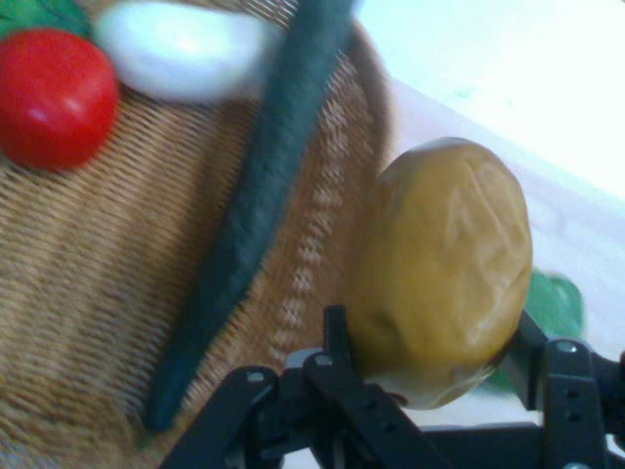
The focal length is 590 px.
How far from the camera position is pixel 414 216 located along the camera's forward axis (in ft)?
0.494

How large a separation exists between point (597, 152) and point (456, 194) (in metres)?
0.411

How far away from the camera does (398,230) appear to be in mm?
151

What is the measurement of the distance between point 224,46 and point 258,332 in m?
0.174

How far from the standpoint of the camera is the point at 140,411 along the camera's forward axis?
1.068 feet

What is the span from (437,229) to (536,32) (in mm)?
455

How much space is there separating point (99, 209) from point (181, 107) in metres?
0.088

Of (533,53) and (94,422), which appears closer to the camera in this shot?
(94,422)

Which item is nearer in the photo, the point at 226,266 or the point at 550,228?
the point at 226,266

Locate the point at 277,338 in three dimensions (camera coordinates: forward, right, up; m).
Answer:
(0.353, -0.021, -0.063)

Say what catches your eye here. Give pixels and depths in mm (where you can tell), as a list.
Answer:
- green leaf (41,14)
- wicker basket (88,294): 339 mm
- white vegetable (187,48): 352 mm
- green bell pepper (556,302): 371 mm
- brownish-yellow potato (444,263): 145 mm
- long dark green cucumber (259,194): 334 mm

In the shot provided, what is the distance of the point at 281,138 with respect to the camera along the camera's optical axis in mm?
339

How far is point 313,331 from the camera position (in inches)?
13.85

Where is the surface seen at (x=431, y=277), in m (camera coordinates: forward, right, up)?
(0.144, 0.029, -0.011)

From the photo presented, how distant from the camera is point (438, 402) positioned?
157mm

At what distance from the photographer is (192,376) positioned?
0.327m

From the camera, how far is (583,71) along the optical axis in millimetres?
532
